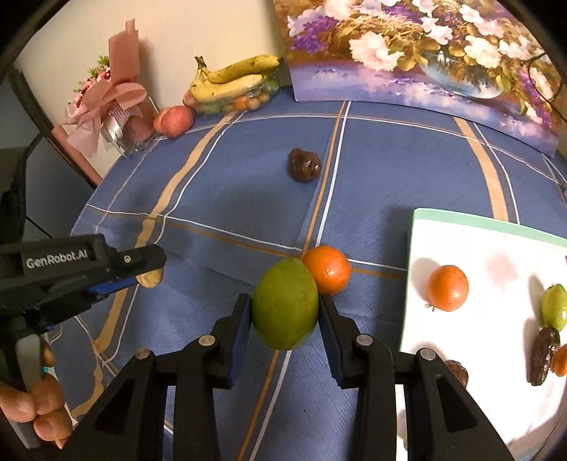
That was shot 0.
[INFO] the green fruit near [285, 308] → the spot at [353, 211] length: 5.1 in
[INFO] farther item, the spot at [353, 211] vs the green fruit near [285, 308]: the spot at [353, 211]
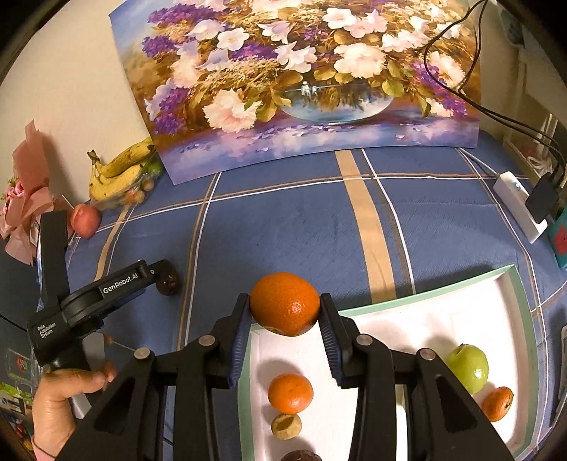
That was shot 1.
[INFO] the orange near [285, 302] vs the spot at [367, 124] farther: the spot at [367, 124]
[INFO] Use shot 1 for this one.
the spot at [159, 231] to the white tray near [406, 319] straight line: 13.2 in
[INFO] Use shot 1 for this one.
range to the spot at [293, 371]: 6.4 in
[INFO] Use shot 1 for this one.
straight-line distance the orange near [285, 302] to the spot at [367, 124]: 11.4 in
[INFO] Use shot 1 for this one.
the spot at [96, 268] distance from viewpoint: 11.4 in
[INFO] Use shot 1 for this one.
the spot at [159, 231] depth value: 11.4 in
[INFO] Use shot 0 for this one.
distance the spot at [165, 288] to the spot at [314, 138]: 10.0 in
